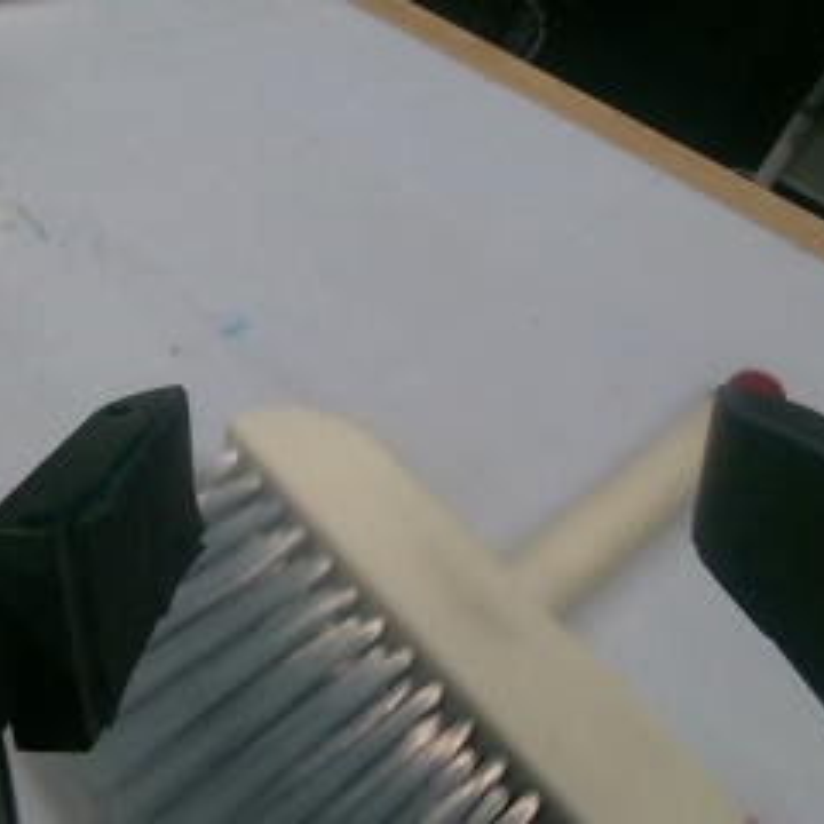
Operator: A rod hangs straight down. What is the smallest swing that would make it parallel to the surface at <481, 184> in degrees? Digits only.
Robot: 90
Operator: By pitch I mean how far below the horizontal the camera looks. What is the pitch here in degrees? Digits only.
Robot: 45
